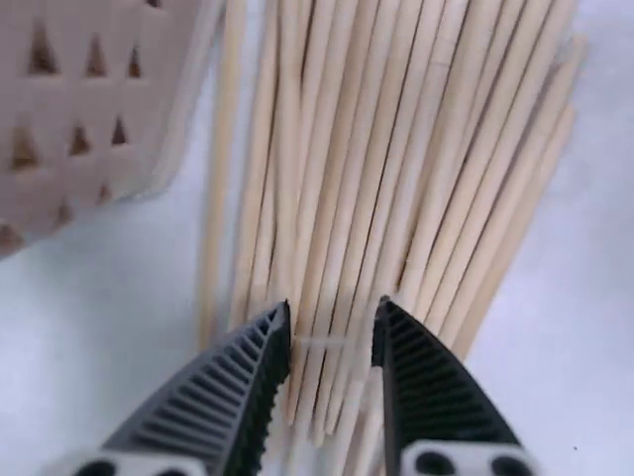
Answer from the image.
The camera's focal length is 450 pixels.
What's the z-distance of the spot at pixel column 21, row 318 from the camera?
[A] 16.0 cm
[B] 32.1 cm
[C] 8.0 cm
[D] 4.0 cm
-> A
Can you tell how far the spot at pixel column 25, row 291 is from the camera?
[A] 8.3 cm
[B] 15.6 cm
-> B
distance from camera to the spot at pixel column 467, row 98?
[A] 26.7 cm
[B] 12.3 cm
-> B
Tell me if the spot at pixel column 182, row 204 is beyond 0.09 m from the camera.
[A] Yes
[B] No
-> A
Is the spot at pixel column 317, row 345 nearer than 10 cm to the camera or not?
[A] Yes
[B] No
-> B
